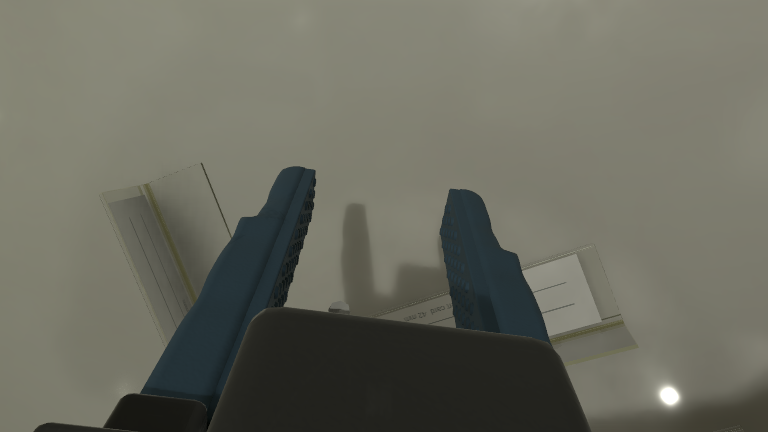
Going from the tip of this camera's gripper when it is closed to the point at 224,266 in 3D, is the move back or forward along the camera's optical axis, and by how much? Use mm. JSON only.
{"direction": "back", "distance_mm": 60}

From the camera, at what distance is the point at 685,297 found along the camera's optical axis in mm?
274

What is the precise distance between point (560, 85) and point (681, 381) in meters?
0.178

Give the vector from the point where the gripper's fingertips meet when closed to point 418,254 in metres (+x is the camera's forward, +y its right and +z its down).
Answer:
(0.136, 0.022, 0.028)

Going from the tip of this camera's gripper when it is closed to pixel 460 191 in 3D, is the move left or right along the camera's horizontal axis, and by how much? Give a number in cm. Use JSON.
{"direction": "right", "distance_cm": 2.6}

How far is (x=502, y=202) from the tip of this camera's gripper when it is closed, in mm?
136

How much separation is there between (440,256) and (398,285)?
0.107ft

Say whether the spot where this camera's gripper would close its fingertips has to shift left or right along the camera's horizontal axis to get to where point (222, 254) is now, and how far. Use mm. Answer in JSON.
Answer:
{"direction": "left", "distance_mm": 34}

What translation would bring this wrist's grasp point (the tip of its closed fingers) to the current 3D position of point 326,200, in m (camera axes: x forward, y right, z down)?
(0.142, -0.034, -0.005)

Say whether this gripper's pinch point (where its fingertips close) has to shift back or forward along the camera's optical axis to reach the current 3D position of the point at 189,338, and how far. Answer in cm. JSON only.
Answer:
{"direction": "back", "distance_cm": 8.0}

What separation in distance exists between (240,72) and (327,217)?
0.101 meters

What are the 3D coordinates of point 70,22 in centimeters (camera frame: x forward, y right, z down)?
(32.4, -20.0, -12.3)

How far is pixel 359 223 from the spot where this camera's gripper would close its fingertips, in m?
0.141

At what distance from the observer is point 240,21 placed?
0.978 ft

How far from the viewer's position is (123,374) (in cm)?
37.9

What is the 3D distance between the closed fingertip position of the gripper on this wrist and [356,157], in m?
0.135

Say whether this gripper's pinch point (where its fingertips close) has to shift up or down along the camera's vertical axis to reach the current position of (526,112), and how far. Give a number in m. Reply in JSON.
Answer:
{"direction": "up", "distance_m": 0.051}

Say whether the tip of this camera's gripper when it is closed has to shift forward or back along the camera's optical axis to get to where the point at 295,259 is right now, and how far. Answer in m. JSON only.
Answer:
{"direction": "back", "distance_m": 0.035}

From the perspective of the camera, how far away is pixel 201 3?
301 millimetres

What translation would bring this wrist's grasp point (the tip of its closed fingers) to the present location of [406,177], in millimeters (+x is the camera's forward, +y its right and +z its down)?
(127, 15, -18)
